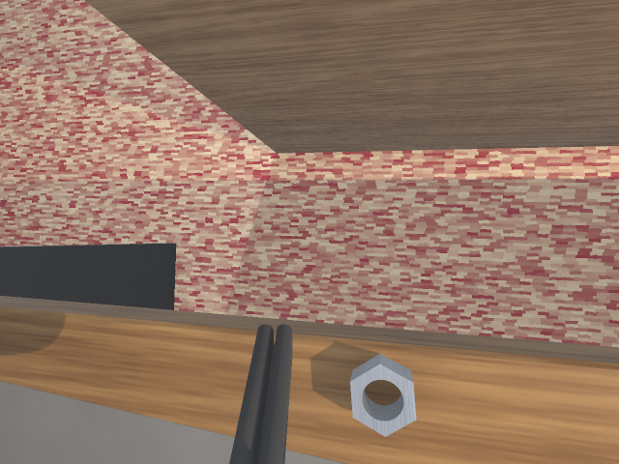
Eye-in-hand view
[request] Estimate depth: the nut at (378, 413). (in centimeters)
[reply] 14.8 centimeters.
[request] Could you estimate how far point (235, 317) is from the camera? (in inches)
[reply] 7.7 inches.
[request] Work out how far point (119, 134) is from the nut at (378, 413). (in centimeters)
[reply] 133.5 centimeters.
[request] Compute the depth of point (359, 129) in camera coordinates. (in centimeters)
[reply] 81.9 centimeters.
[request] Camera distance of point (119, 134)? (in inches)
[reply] 47.6 inches.
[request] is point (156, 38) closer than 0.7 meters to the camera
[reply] Yes.
